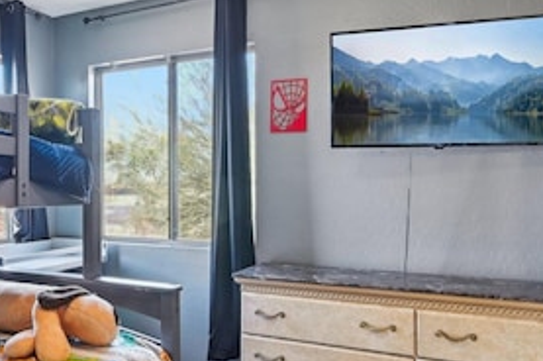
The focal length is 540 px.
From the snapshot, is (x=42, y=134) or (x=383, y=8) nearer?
(x=42, y=134)

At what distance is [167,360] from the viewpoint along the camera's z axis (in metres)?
2.00

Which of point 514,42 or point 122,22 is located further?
point 122,22

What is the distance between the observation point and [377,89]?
9.04 ft

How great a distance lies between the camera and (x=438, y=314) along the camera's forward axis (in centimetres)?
238

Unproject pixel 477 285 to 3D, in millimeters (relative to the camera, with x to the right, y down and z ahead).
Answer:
(867, 460, 2490)

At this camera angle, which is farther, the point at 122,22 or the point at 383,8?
the point at 122,22

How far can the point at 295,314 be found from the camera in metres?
2.57

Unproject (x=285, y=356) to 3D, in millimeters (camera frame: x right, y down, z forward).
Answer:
(49, 838, 2581)

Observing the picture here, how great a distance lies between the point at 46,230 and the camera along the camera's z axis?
349cm

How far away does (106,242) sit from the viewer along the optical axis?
3.51m

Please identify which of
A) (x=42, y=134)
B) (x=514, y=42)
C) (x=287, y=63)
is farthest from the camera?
(x=287, y=63)

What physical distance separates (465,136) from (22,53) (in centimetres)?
256

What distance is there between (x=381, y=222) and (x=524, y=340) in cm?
85

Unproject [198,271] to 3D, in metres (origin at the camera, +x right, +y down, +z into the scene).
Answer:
(-0.46, 0.56, 3.26)

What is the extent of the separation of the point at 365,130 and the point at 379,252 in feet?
2.07

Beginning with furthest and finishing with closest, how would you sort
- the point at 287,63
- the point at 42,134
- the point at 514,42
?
the point at 287,63, the point at 514,42, the point at 42,134

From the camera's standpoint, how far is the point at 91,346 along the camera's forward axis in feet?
6.17

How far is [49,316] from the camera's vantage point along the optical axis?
1780 millimetres

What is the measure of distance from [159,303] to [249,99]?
1.45 meters

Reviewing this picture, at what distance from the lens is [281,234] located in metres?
3.08

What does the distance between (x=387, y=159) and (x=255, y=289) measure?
942 mm

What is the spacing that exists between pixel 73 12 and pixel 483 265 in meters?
2.94
